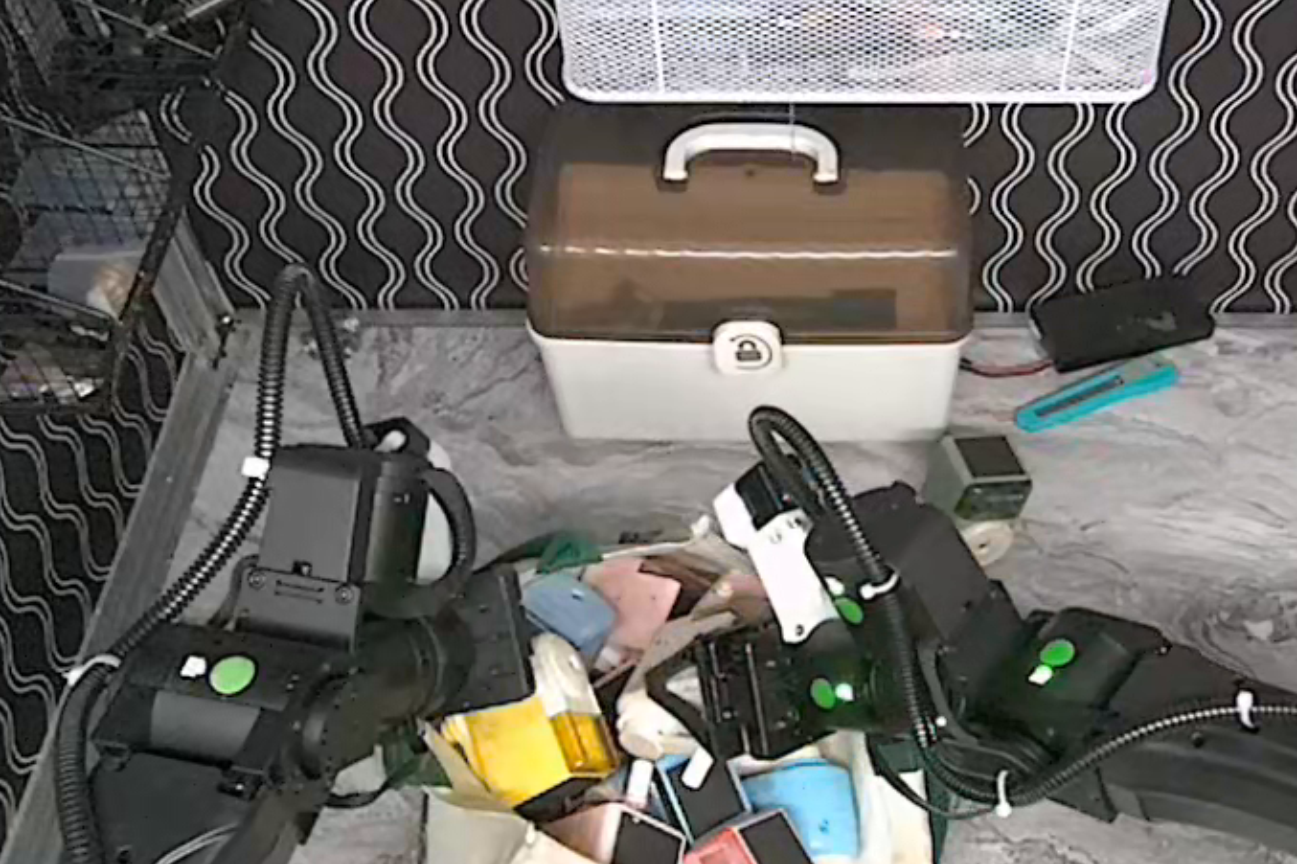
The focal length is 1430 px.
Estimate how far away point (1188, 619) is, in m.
1.045
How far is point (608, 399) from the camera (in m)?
1.097
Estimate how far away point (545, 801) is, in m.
0.782
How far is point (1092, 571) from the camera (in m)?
1.062
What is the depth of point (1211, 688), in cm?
58.0
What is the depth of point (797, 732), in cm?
72.7
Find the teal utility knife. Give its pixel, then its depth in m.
(1115, 389), 1.166 m
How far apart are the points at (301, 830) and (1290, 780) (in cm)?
36.7
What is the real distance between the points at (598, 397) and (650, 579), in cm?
22.4
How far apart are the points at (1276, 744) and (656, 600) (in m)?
0.458
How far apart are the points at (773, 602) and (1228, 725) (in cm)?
25.4
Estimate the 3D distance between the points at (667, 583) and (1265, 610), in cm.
44.6
